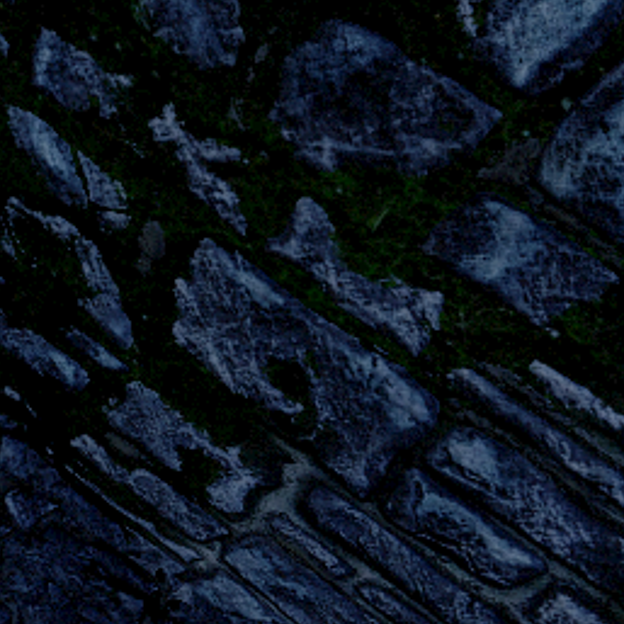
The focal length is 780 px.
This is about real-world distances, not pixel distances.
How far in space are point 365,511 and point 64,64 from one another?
2160 mm

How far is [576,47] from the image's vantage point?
6.05ft

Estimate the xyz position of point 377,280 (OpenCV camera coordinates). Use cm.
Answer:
(22, -12, 260)

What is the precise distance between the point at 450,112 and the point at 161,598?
12.4 feet

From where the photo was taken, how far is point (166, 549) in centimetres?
447

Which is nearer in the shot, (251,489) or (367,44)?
(367,44)

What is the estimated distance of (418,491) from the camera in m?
3.18

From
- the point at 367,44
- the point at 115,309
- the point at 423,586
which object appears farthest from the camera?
the point at 423,586

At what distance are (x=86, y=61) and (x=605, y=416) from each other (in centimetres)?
207

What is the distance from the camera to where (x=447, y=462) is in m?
3.00

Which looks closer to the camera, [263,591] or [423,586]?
[423,586]

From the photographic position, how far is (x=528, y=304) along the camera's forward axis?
2392mm

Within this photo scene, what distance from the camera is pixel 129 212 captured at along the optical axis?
9.61 feet

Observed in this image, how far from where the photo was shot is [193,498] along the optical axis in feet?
13.2

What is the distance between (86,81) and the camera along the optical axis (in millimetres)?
2611

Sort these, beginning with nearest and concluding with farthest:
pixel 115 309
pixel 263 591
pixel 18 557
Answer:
1. pixel 115 309
2. pixel 263 591
3. pixel 18 557

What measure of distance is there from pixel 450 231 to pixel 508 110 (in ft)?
1.48

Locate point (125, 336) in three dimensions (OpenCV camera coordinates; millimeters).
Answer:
(-819, 82, 3433)

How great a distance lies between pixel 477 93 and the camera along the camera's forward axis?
203 cm

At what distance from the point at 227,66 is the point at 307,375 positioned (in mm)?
1254

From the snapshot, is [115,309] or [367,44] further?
[115,309]

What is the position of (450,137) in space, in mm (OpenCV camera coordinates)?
(389, -503, 2145)

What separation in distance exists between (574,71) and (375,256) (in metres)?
0.89
